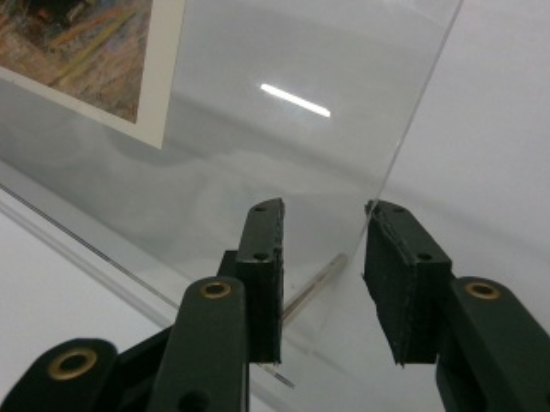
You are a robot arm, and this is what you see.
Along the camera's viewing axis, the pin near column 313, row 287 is 16.4 cm out.
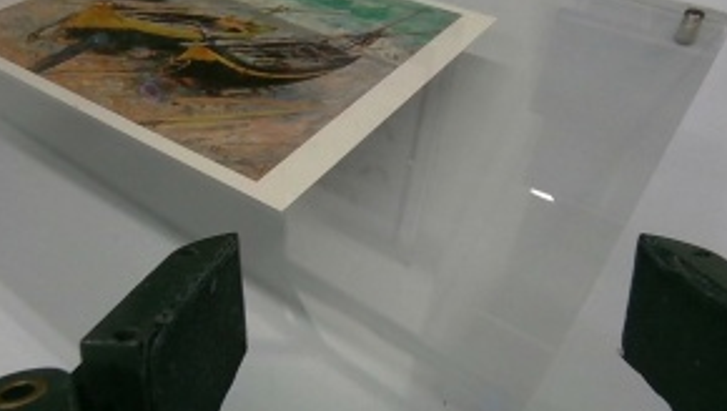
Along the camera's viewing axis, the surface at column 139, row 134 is 16.1 cm out.
